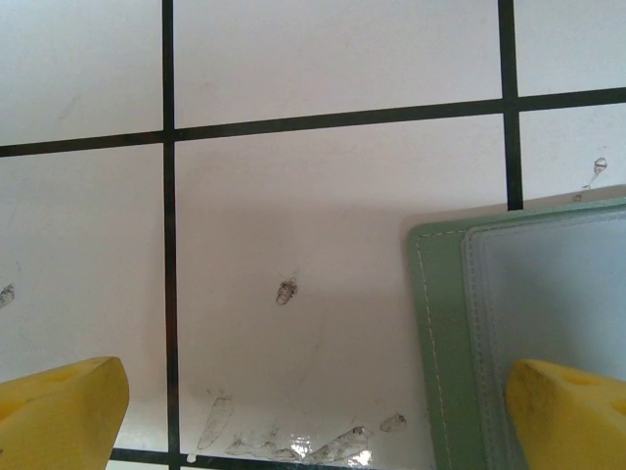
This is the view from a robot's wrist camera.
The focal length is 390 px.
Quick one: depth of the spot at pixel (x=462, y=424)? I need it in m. around 0.102 m
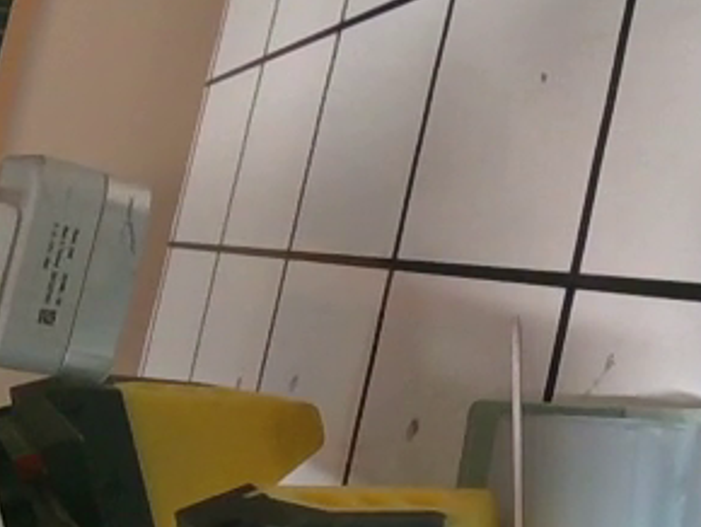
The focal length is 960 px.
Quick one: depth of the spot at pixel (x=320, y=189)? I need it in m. around 0.397 m
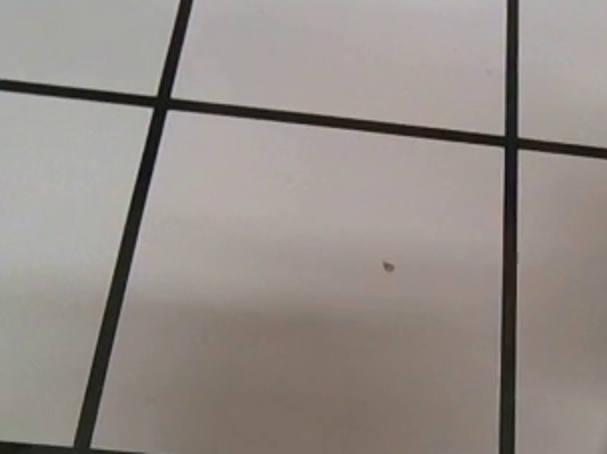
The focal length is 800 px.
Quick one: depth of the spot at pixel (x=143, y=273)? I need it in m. around 0.209 m
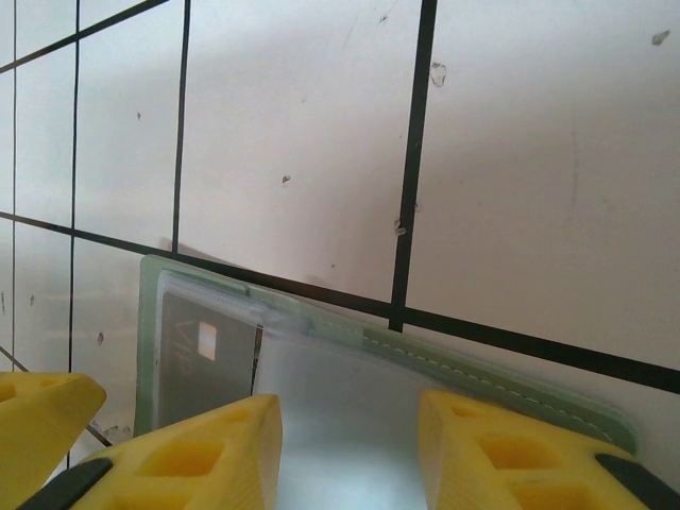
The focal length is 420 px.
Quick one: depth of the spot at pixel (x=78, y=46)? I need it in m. around 0.212 m
